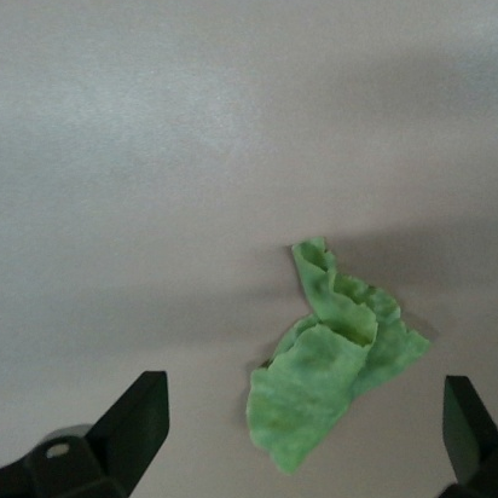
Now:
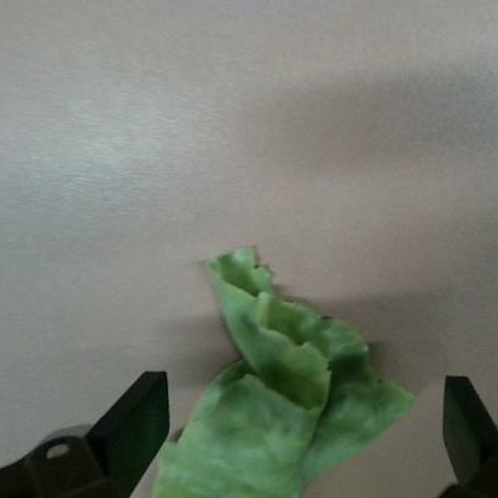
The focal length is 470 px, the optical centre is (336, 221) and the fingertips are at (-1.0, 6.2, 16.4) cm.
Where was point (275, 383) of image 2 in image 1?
[337, 329]
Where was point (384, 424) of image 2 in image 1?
[409, 361]
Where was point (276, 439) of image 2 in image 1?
[338, 366]
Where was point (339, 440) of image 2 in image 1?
[378, 369]
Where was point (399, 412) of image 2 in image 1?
[419, 353]
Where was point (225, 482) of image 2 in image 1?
[298, 396]
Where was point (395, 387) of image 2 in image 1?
[418, 336]
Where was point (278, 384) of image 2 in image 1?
[340, 330]
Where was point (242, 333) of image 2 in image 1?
[315, 294]
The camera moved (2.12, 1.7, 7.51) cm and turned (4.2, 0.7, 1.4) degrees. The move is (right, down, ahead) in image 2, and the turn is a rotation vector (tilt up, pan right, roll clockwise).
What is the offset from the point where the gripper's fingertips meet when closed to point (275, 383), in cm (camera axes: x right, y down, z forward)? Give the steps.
Same point in image 1: (337, 329)
Lens distortion: small
Without the rotation = (337, 329) rotated by (-4.2, -0.7, -1.4) degrees = (334, 366)
Shift in x = 334 - 275 = 59 px
Pixels from centre = 334 - 336 = -2 px
Depth = (focal length * move right - pixels from centre * move ahead) / shift = (470 * 2.12 - (-2) * 7.51) / 59 = (996.4 - (-15.02)) / 59 = 1011.42 / 59 = 17.1 cm
Right of the camera = (x - centre x) * depth / focal length = (275 - 336) * 17.1 / 470 = -2.2 cm
Down from the camera = (y - centre y) * depth / focal length = (383 - 221) * 17.1 / 470 = 5.9 cm
From the fingertips = (right, down, depth) - fingertips = (-2.2, 5.9, 17.1) - (-1.0, 6.2, 16.4) = (-1.2, -0.3, 0.7) cm
Would the fingertips close on that exact spot? maybe
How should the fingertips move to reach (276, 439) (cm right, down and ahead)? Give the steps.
Same point in image 1: (338, 366)
Lens distortion: small
Without the rotation = (338, 366) rotated by (-4.2, -0.7, -1.4) degrees = (336, 405)
Shift in x = 336 - 276 = 60 px
Pixels from centre = 336 - 336 = 0 px
Depth = (focal length * move right - pixels from centre * move ahead) / shift = (470 * 2.12 - 0 * 7.51) / 60 = (996.4 - 0) / 60 = 996.4 / 60 = 16.6 cm
Right of the camera = (x - centre x) * depth / focal length = (276 - 336) * 16.6 / 470 = -2.1 cm
Down from the camera = (y - centre y) * depth / focal length = (439 - 221) * 16.6 / 470 = 7.7 cm
From the fingertips = (right, down, depth) - fingertips = (-2.1, 7.7, 16.6) - (-1.0, 6.2, 16.4) = (-1.1, 1.5, 0.2) cm
Would the fingertips close on that exact spot? maybe
